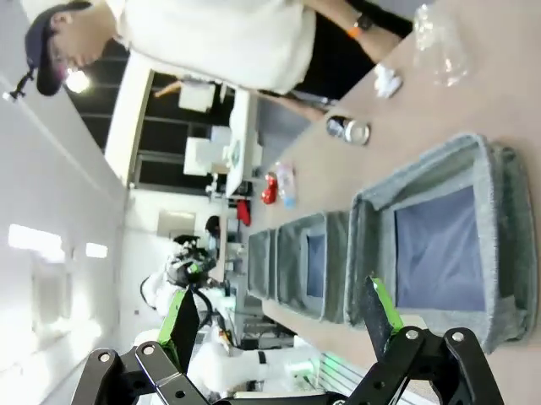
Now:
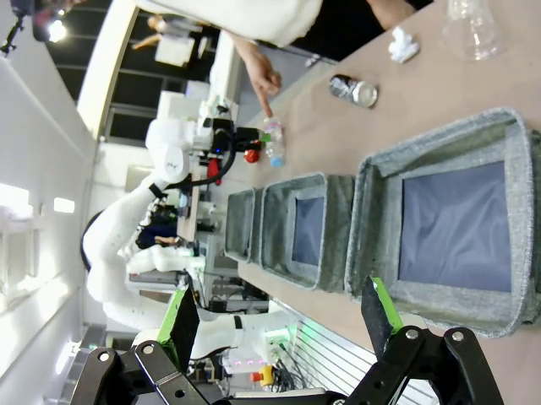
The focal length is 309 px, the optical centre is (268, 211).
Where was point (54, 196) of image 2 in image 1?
[86, 241]
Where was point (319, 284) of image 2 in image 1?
[325, 316]
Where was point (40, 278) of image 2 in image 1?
[73, 319]
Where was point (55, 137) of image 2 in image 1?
[84, 184]
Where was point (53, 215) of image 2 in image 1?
[86, 260]
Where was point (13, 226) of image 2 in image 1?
[46, 270]
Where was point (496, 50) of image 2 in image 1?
[466, 73]
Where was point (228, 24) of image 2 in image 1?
[231, 76]
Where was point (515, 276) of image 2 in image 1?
[487, 296]
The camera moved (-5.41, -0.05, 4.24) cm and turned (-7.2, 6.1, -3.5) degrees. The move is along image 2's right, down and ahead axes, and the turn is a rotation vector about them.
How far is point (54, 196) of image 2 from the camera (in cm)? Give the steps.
Match in image 1: (86, 241)
Lens distortion: too large to triangulate
Depth by eye ≈ 337.2 cm
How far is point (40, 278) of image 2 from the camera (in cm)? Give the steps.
Match in image 1: (73, 319)
Lens distortion: too large to triangulate
Depth by eye ≈ 282.0 cm
